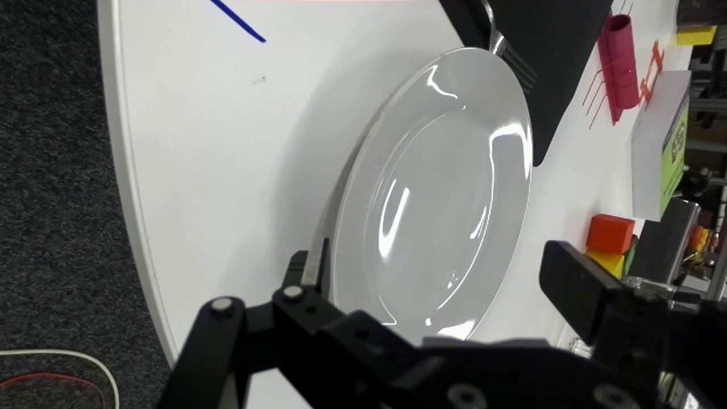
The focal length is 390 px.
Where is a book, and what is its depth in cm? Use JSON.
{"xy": [656, 148], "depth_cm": 67.9}
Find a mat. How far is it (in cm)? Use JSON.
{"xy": [562, 50], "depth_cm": 38.7}
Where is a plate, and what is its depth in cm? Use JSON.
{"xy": [438, 198], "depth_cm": 29.0}
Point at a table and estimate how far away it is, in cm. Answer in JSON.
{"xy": [204, 170], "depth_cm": 17.1}
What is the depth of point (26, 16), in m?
0.645
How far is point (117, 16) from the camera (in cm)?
13.8
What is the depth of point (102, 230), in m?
0.799
